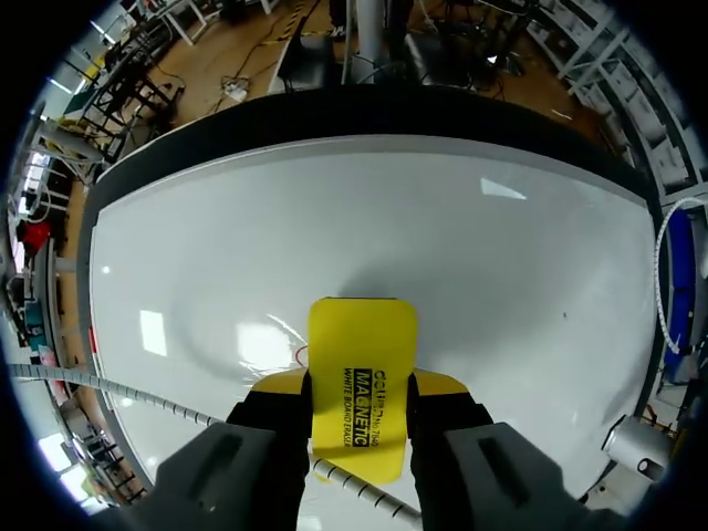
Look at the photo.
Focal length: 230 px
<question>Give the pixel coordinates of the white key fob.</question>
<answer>white key fob not visible</answer>
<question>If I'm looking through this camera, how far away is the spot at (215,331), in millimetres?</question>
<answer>148 mm</answer>
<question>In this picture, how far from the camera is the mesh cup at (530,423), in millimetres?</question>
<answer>not in the image</answer>
